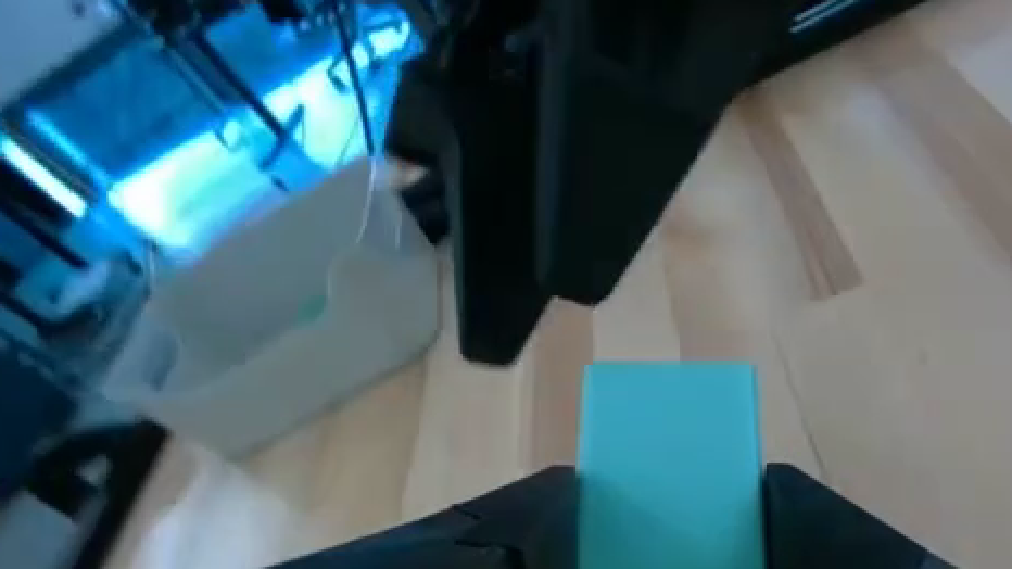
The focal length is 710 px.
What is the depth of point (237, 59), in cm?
386.9
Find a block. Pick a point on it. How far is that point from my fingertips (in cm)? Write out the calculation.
Where the fingertips would meet: pixel (665, 504), depth ≈ 11.0 cm
Block: pixel (667, 428), depth ≈ 10.9 cm
Ahead = object depth - fingertip depth = 10.9 - 11.0 = -0.1 cm
Right of the fingertips ≈ 0.0 cm
Down from the fingertips ≈ -1.2 cm
Total distance = √(ahead² + right² + down²) = √((-0.1)² + 0.0² + (-1.2)²) = 1.2 cm
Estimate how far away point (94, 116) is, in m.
3.886
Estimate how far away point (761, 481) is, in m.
0.103
